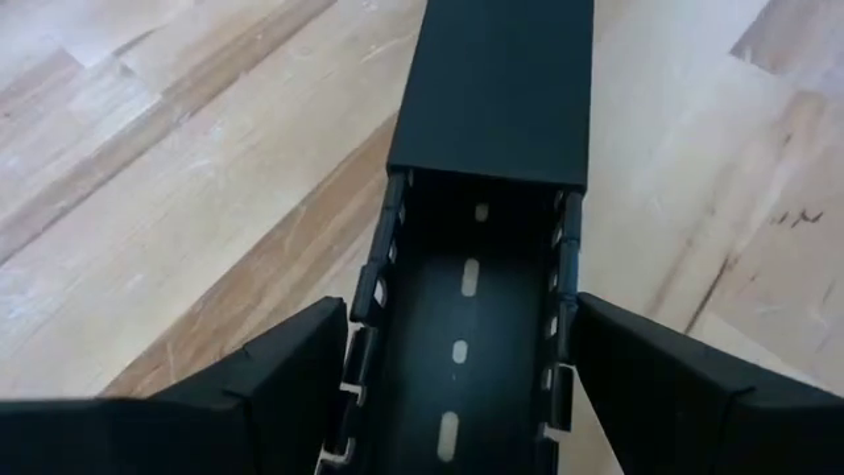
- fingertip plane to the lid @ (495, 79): 0.8 inches
